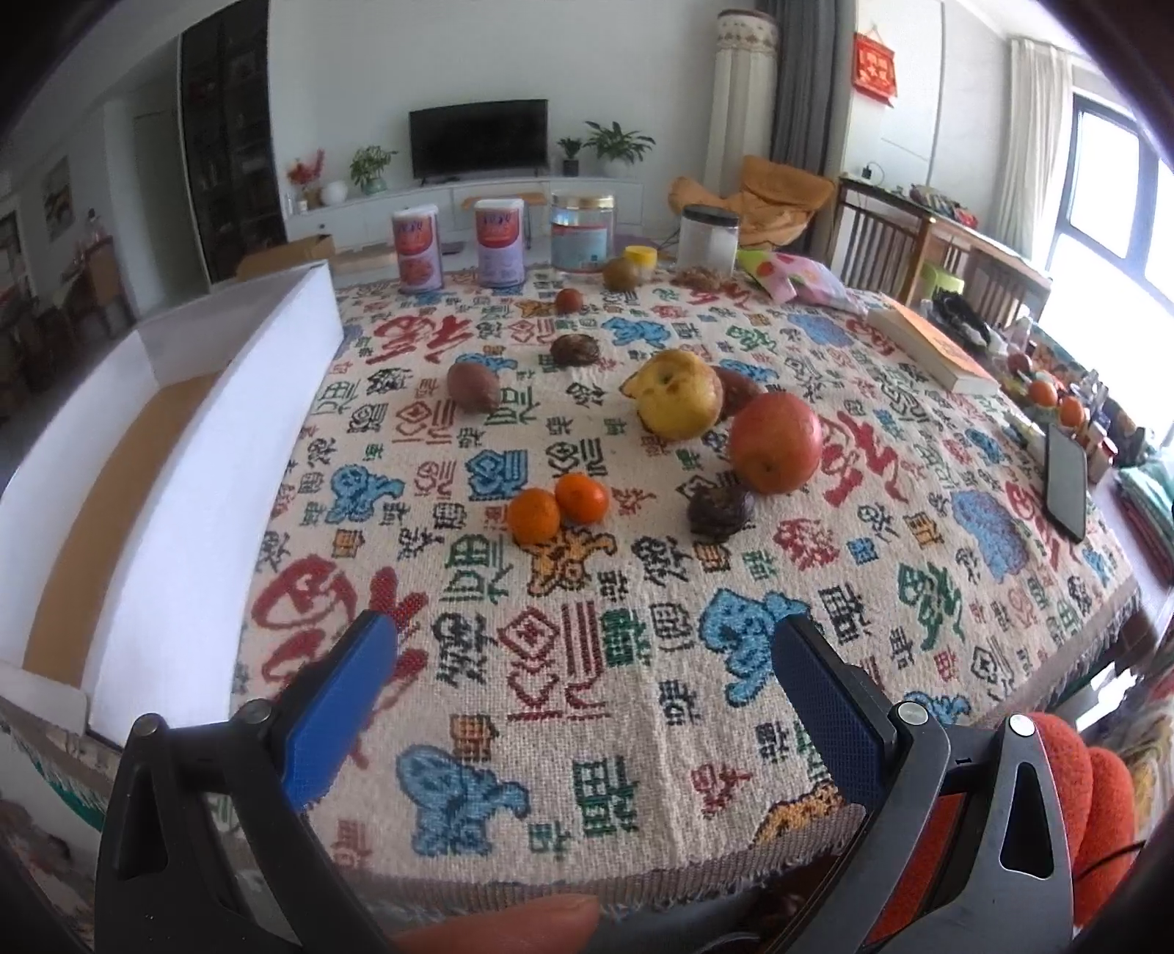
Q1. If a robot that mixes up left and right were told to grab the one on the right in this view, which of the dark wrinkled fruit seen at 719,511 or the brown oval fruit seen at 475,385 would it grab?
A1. the brown oval fruit

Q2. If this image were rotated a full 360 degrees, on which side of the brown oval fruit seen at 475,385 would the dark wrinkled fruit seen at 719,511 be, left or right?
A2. right

